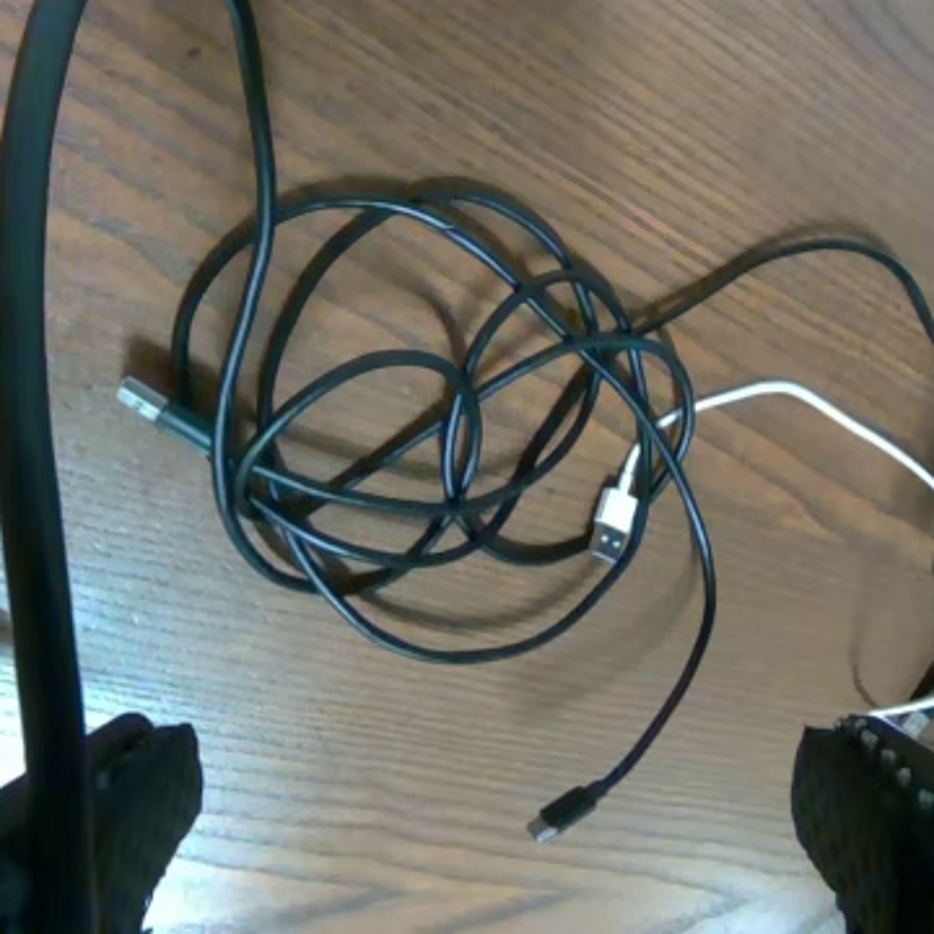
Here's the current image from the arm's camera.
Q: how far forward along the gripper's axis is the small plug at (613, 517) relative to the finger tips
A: It's 21.4 centimeters.
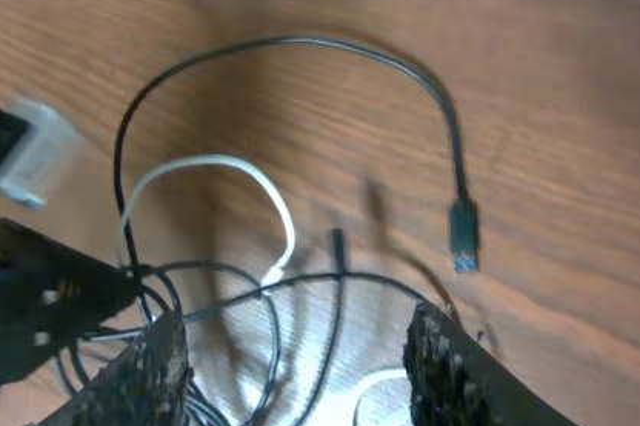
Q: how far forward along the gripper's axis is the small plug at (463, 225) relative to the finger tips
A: It's 18.4 centimeters.
